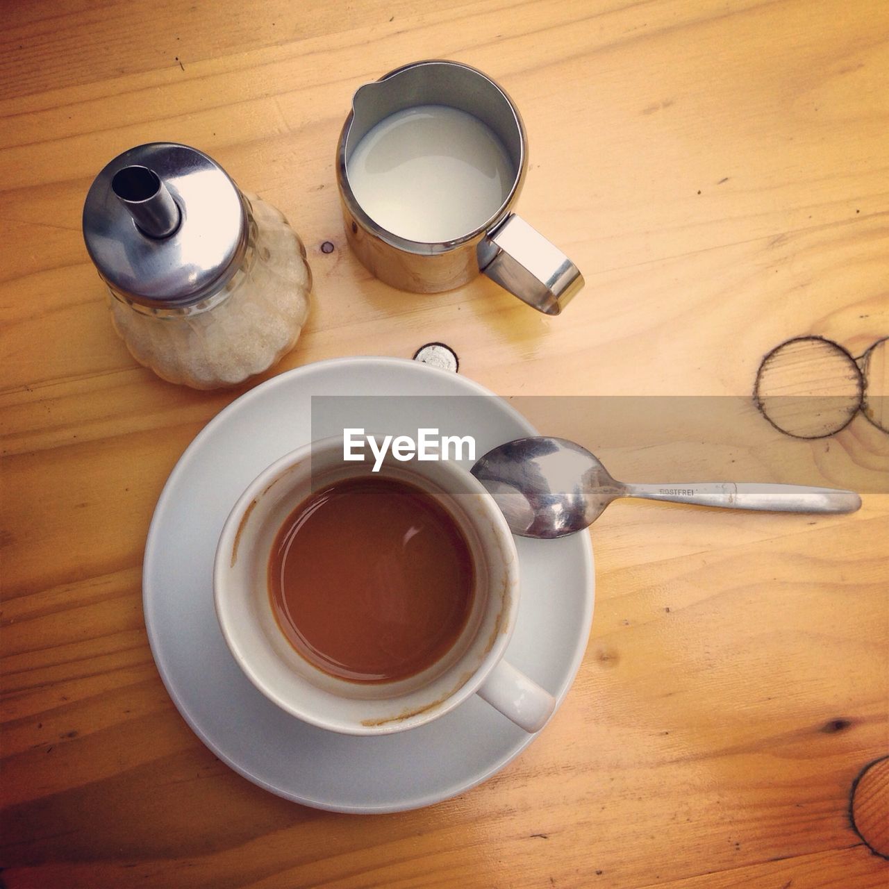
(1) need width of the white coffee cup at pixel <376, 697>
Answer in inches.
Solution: 3.4in
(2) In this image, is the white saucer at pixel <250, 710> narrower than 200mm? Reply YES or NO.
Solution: YES
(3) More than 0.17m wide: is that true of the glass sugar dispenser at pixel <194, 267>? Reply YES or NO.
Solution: NO
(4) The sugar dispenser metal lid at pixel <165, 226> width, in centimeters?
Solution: 5.0cm
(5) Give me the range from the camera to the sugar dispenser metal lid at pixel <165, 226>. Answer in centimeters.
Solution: 30.8cm
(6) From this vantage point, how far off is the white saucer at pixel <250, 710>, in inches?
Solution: 13.6in
